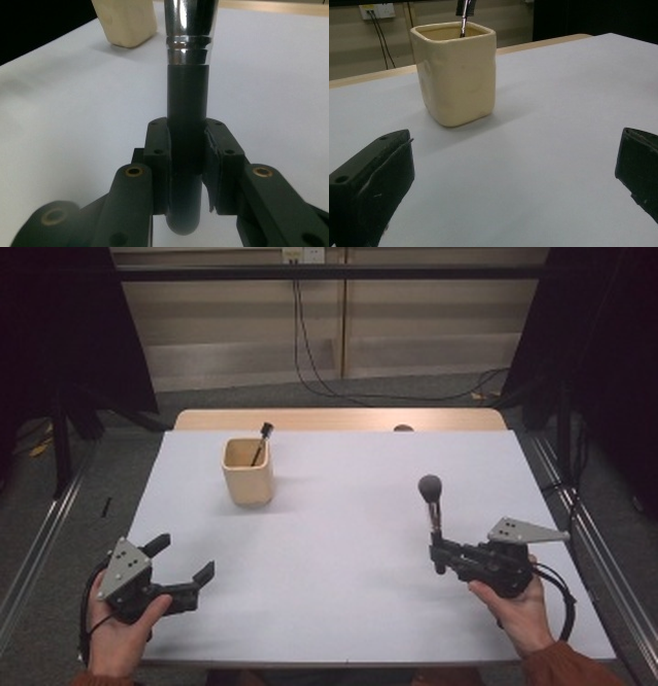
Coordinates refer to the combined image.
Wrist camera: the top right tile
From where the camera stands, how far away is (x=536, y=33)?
57.99 inches

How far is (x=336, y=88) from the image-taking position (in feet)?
1.222

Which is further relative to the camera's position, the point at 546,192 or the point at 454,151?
the point at 454,151

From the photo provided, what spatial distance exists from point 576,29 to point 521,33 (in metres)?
0.557

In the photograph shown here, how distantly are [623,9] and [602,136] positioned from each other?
3.754ft

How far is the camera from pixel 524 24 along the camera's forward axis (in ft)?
6.069

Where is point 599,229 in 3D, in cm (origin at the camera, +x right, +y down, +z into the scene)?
(8.5, 8.6, 17.9)

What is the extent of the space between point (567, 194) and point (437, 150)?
14.5 cm

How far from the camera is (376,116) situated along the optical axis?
1.009ft

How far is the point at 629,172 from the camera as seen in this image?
81 mm

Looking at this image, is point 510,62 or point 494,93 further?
point 510,62

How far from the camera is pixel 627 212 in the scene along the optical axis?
0.192 meters

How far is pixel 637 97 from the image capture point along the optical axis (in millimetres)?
358

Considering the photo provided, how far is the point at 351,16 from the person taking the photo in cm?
117.6

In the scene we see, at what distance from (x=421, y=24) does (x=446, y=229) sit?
149.7cm

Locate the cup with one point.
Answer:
(454, 72)

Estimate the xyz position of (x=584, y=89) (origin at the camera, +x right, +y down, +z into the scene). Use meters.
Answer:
(0.153, -0.056, 0.376)

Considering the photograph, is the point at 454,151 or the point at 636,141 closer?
the point at 636,141
